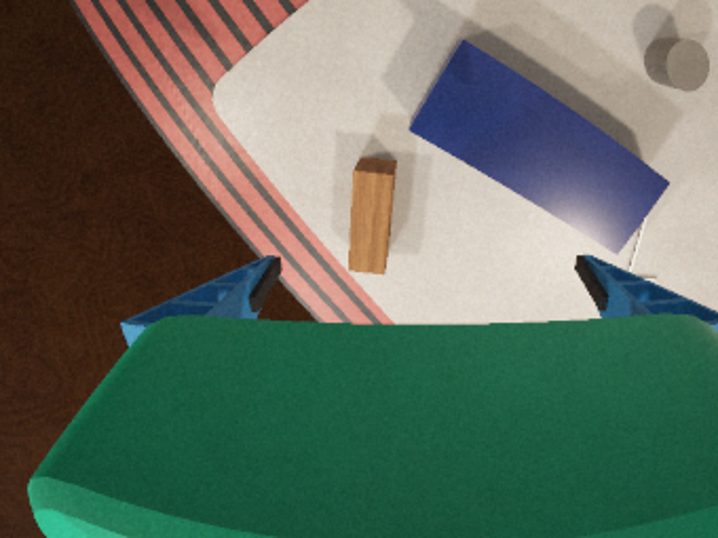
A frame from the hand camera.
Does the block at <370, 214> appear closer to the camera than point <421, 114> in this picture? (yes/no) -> no
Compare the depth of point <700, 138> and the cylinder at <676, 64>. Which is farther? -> Point <700, 138> is further.
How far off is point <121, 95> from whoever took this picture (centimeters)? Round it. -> Somewhere near 57 centimeters.
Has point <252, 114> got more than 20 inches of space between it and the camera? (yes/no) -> no
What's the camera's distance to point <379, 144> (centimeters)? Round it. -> 26 centimeters from the camera.
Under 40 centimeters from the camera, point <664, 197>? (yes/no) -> yes
